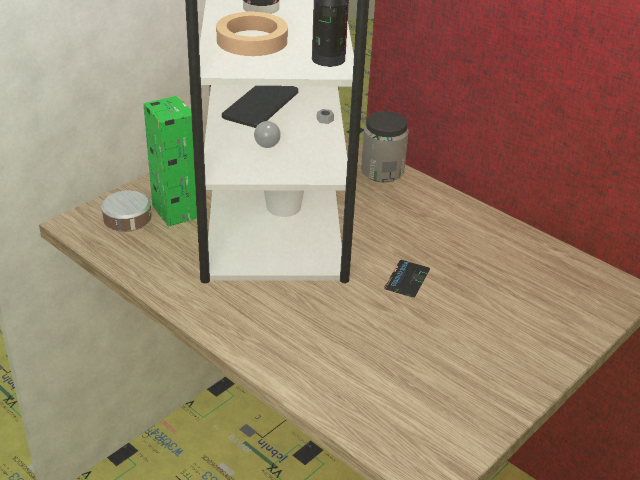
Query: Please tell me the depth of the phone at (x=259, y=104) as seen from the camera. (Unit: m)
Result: about 1.57 m
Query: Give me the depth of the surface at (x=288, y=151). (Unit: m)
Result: about 1.46 m
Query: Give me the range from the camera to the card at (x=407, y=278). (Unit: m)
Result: about 1.51 m
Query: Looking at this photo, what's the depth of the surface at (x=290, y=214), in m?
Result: about 1.62 m
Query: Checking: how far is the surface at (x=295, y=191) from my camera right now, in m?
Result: about 1.59 m
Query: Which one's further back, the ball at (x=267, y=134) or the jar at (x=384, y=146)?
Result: the jar
